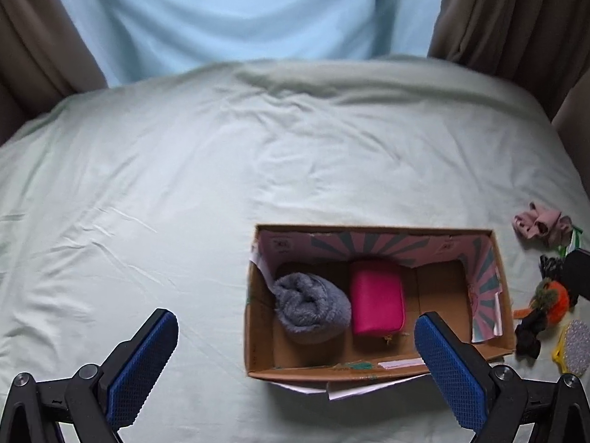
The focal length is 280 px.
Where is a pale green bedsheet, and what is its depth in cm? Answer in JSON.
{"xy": [160, 181], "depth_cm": 49.3}
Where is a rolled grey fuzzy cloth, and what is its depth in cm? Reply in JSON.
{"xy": [311, 307], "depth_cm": 30.4}
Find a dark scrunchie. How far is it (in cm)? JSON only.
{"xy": [531, 332], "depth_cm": 30.8}
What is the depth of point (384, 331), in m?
0.328
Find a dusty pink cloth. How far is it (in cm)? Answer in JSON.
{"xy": [538, 225], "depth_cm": 37.9}
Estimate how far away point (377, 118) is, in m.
0.538
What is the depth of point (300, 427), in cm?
30.8
